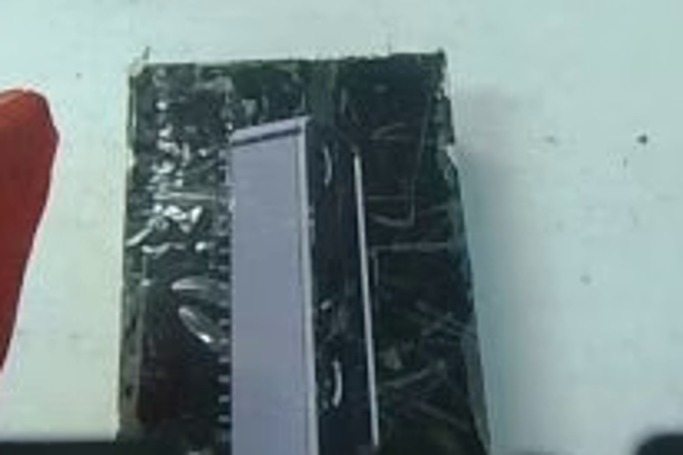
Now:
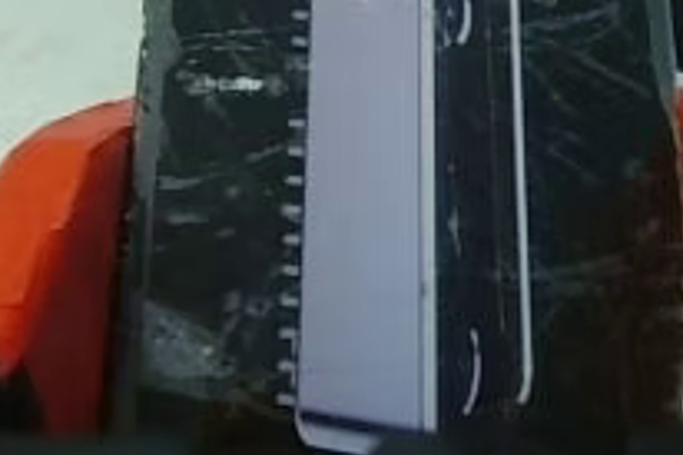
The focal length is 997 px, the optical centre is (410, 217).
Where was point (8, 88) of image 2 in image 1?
out of view
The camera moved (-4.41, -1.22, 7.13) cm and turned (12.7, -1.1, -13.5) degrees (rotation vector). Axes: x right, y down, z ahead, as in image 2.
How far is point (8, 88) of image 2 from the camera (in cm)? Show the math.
In image 1: out of view, so can't triangulate
Estimated depth: about 14.1 cm
